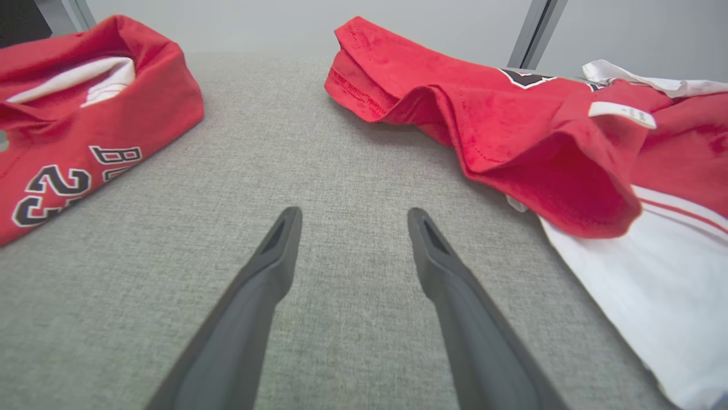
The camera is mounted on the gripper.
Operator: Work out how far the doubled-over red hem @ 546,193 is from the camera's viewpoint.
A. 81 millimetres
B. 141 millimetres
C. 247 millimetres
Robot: B. 141 millimetres
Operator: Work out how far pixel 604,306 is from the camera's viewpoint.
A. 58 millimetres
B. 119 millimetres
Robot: B. 119 millimetres
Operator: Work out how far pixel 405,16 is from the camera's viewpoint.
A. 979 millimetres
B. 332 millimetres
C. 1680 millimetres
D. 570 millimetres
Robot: D. 570 millimetres
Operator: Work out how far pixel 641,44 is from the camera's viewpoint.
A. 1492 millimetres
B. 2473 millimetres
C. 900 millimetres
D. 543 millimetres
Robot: D. 543 millimetres
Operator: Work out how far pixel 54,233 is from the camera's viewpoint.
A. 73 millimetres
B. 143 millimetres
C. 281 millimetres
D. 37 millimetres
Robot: B. 143 millimetres
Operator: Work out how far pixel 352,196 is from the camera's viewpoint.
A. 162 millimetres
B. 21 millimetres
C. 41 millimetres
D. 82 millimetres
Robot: A. 162 millimetres
